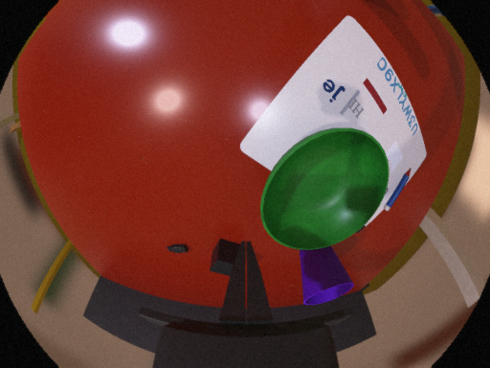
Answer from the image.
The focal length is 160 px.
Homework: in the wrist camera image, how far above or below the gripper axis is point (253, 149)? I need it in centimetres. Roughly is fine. up 6
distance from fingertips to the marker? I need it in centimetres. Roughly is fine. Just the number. 30
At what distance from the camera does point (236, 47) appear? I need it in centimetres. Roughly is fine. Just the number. 13
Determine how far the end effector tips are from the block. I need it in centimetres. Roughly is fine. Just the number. 13
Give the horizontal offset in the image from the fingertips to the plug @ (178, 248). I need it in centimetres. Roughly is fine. left 13
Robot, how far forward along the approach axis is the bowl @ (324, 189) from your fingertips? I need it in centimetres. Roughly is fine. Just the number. 9
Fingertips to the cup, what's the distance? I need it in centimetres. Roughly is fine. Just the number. 16
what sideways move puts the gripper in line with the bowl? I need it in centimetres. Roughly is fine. right 11
